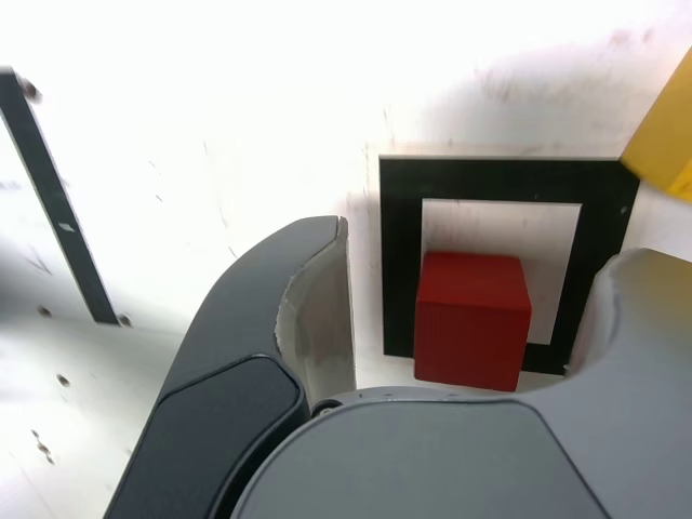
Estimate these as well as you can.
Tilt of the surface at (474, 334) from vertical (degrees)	90 degrees
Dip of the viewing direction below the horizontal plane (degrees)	58 degrees
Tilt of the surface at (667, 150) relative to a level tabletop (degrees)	88 degrees
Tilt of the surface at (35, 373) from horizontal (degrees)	0 degrees
